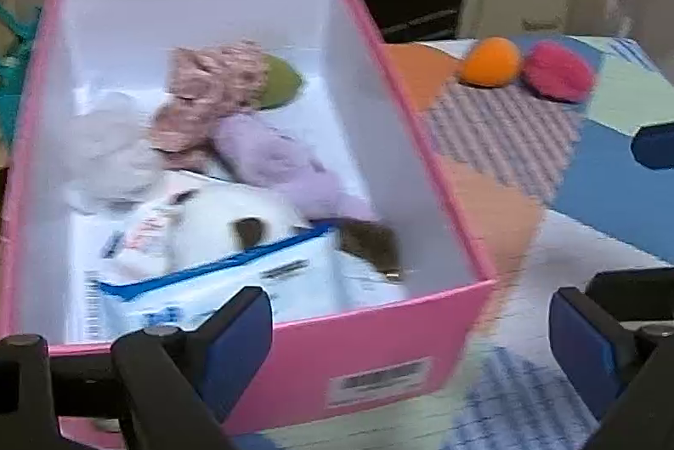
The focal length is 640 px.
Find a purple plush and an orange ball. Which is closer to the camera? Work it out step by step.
Purple plush: at (271, 162), depth ~ 35.1 cm
Orange ball: at (490, 59), depth ~ 52.1 cm
Depths: 35.1 < 52.1
Closer: purple plush
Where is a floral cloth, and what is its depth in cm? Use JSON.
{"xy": [209, 89], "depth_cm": 36.3}
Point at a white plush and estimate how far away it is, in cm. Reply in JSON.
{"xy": [227, 221], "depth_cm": 30.4}
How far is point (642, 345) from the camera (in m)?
0.10
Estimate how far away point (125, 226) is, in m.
0.35
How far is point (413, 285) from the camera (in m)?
0.35
